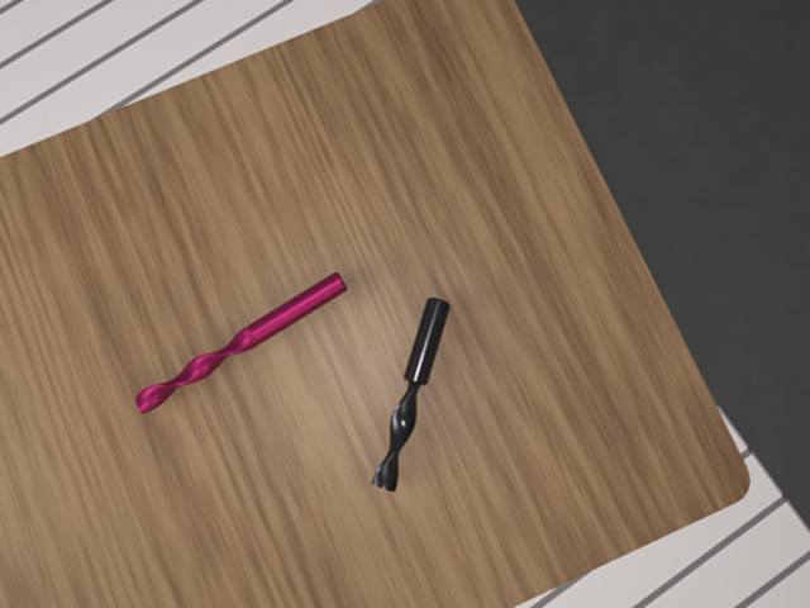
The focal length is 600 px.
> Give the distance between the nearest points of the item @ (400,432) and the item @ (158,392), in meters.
0.038
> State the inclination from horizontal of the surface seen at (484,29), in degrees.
0
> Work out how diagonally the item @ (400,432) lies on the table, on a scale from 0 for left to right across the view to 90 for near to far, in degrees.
73
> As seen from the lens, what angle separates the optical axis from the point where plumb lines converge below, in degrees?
7
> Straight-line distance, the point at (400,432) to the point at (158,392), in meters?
0.113
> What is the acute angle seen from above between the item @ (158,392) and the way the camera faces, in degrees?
57
